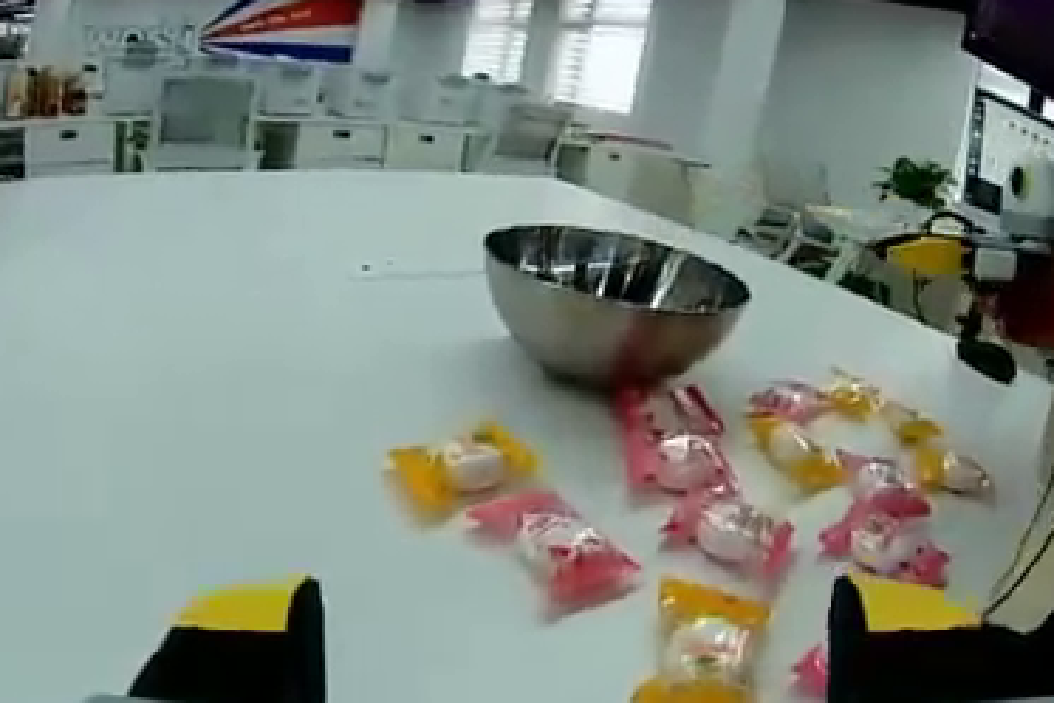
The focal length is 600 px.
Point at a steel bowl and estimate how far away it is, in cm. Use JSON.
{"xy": [606, 306], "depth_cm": 35.1}
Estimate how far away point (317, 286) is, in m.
0.524
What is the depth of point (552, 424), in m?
0.377
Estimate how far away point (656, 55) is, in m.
4.500
